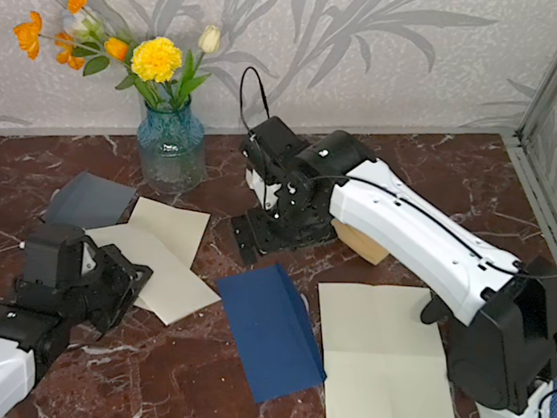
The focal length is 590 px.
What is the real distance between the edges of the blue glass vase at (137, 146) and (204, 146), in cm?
12.0
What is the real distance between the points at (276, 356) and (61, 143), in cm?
61.7
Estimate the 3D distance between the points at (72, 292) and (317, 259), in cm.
48.5
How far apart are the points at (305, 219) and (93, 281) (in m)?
0.270
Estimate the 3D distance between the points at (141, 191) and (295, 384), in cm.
45.8
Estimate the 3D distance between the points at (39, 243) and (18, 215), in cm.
49.9
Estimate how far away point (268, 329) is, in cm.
95.3
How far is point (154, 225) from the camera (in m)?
1.084
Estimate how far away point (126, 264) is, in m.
0.755
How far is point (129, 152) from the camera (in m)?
1.200
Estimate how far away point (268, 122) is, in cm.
70.5
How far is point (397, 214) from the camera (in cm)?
57.3
